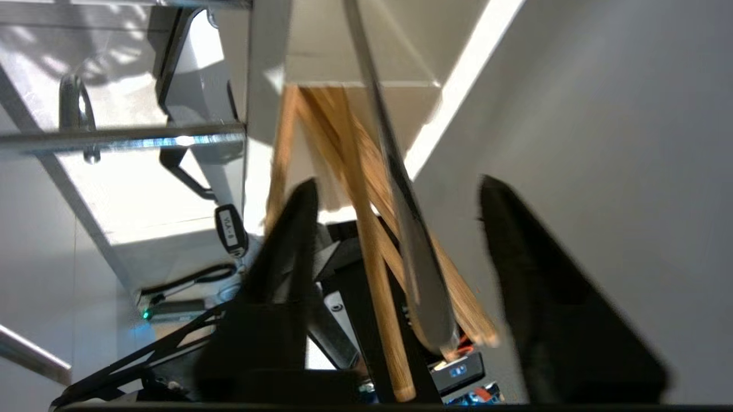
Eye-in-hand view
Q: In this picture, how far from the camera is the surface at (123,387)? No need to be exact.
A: 39 cm
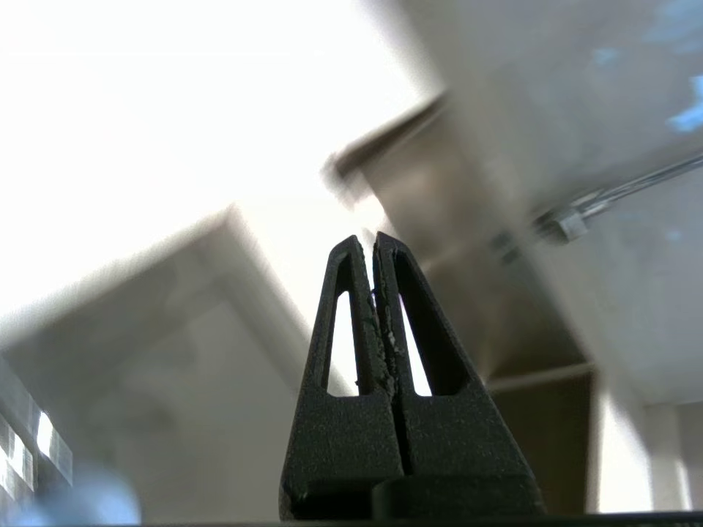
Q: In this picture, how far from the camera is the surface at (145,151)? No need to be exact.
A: 28 cm
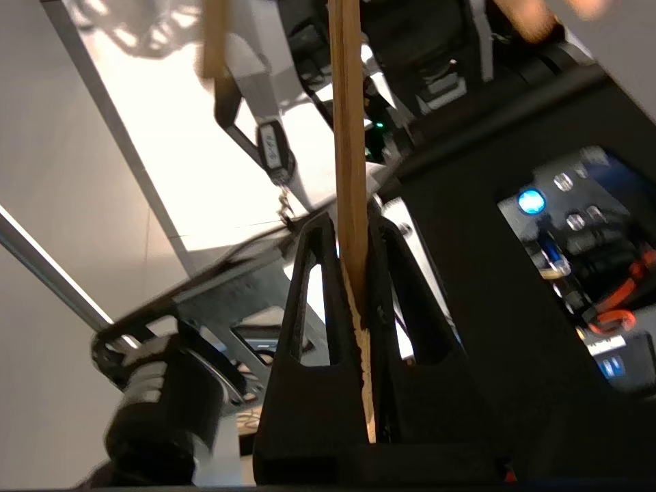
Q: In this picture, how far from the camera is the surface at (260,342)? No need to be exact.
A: 40 cm
